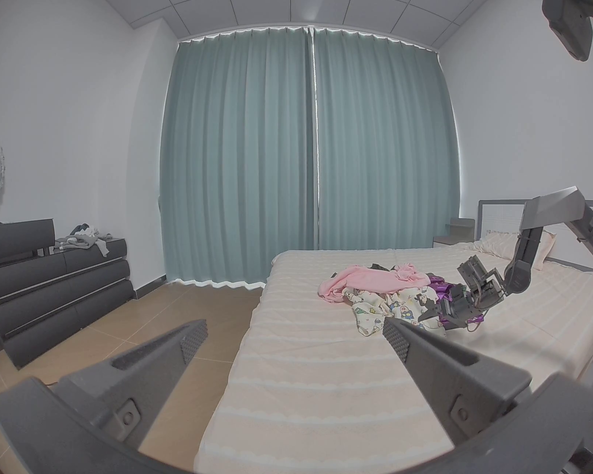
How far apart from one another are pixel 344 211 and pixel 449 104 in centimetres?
194.3

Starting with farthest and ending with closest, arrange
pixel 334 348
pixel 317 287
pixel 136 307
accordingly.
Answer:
pixel 136 307 > pixel 317 287 > pixel 334 348

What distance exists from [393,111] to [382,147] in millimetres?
461

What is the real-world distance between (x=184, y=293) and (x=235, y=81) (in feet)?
7.189

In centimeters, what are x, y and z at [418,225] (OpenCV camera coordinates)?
(129.4, -11.2, 180.1)

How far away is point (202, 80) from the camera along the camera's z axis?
1.508m

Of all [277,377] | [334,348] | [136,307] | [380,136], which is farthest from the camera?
[380,136]

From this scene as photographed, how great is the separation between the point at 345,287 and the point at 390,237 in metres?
1.365

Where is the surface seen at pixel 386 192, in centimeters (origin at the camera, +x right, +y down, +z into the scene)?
(88.5, -43.3, 173.9)

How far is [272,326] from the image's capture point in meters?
0.526

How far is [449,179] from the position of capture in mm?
1750

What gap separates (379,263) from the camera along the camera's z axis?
44.68 inches

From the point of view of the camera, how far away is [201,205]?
1.722 m

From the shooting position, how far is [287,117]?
160.8 centimetres

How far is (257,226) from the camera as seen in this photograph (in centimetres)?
177.4

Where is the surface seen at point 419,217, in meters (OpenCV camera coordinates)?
(1.294, -0.197, 1.789)

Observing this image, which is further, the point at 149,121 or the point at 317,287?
the point at 149,121

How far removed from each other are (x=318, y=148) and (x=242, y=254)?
1.250m

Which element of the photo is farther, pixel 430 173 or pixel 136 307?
pixel 430 173

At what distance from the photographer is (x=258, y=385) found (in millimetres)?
312

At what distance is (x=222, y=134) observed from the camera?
1.619 m

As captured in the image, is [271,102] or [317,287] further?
[271,102]

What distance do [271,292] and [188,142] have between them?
1.748m
